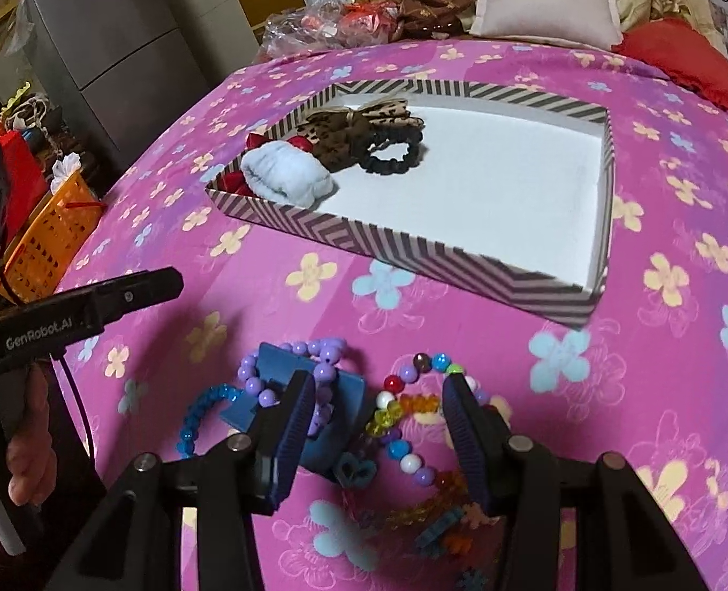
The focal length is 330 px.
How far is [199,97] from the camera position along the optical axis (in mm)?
1178

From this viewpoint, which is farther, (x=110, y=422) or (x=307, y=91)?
(x=307, y=91)

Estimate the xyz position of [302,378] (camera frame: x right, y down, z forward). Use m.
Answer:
(-0.021, 0.027, 0.105)

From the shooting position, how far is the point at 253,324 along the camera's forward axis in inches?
8.53

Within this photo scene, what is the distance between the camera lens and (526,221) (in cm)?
20.0

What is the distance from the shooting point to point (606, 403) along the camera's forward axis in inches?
4.89

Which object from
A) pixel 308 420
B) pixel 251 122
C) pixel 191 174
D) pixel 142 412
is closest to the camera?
pixel 308 420

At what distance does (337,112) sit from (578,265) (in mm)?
280

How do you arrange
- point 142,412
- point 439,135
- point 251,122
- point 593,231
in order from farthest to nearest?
1. point 251,122
2. point 439,135
3. point 142,412
4. point 593,231

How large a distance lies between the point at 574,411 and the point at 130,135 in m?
1.525

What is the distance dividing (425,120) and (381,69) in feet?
0.863

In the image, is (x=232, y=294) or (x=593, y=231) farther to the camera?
(x=232, y=294)

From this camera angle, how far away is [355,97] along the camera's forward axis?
0.364 meters

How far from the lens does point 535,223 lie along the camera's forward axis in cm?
19.7

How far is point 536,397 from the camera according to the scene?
14.0 centimetres

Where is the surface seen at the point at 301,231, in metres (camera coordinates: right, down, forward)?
(-0.047, -0.048, 0.239)

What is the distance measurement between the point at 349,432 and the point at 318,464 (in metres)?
0.020

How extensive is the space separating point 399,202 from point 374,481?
0.631ft

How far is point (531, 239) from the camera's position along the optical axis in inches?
7.53

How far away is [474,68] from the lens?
1.151 feet

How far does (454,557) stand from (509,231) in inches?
7.61

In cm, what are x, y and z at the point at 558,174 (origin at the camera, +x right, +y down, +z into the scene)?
(15.5, -9.8, 21.6)

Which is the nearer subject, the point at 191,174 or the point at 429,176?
the point at 429,176
